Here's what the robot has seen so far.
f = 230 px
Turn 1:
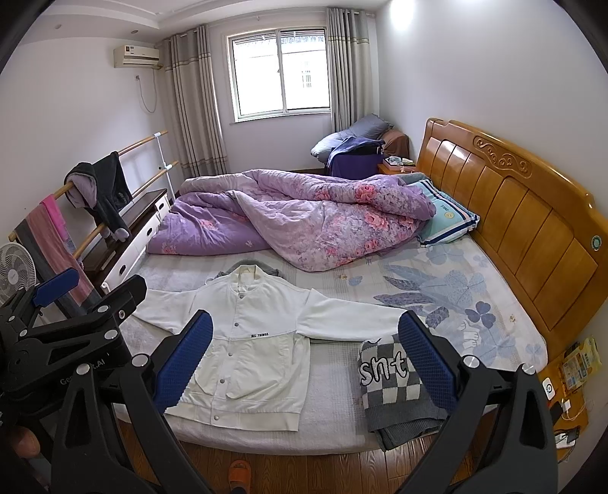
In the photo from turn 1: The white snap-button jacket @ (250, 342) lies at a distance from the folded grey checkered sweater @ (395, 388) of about 508 millimetres.
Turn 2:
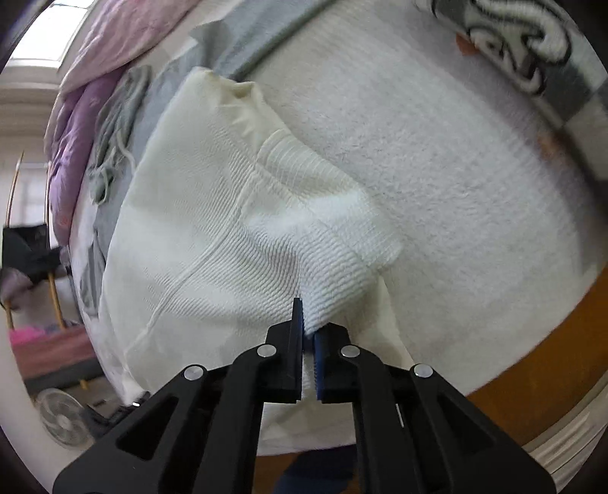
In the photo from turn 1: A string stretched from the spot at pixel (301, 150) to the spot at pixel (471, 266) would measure 2915 millimetres.
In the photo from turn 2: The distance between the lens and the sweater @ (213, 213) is 152 millimetres.
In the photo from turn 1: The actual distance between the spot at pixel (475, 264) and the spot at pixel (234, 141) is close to 3362 millimetres.
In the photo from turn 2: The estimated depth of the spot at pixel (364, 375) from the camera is 64 millimetres.
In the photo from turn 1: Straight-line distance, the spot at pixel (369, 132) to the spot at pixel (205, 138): 2304 millimetres.
